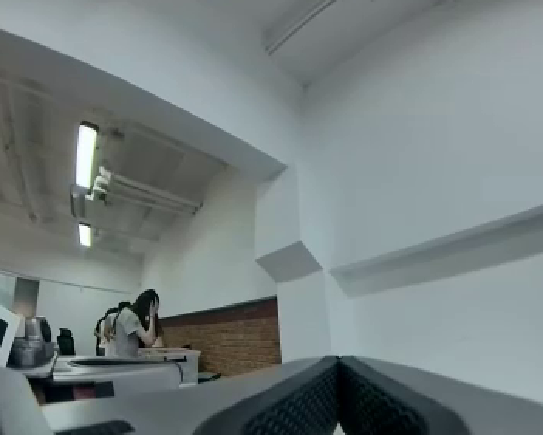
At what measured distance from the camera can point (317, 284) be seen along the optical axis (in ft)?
3.816

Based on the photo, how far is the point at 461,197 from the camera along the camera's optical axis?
2.374 feet

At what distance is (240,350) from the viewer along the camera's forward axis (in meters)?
1.897

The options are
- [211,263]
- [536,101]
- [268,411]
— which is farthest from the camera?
[211,263]

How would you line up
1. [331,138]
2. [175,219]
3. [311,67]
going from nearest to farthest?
[331,138] < [311,67] < [175,219]

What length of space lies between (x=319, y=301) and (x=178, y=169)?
2681mm

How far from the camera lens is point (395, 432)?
1.95 inches

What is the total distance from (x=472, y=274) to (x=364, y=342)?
0.646 metres

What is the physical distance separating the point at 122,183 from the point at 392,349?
3.277m

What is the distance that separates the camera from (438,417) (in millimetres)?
40

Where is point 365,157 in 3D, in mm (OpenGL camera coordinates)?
(491, 337, -1178)

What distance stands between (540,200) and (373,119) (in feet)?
3.108

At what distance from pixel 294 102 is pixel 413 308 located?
1683 mm

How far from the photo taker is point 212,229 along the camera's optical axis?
2.639 metres

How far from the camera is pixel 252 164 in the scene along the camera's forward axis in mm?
1467

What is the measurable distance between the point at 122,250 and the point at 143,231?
149.7 centimetres

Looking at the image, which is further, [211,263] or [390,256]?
[211,263]

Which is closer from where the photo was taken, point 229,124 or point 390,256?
point 390,256

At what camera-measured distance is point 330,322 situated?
3.424ft

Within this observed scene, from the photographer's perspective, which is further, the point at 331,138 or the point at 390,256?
the point at 331,138

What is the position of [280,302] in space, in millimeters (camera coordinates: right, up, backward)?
(42, -508, -1355)

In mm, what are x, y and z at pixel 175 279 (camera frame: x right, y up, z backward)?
(-1399, -847, -3319)

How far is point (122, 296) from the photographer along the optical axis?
531.5cm
